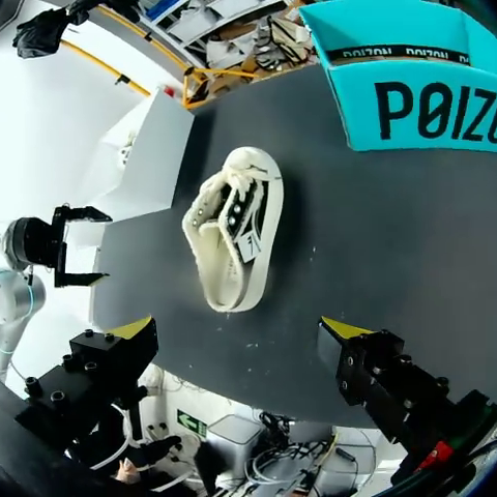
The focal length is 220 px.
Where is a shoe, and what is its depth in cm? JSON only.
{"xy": [231, 220], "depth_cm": 26.1}
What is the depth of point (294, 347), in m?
0.267
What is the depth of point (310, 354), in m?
0.253
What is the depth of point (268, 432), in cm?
77.5
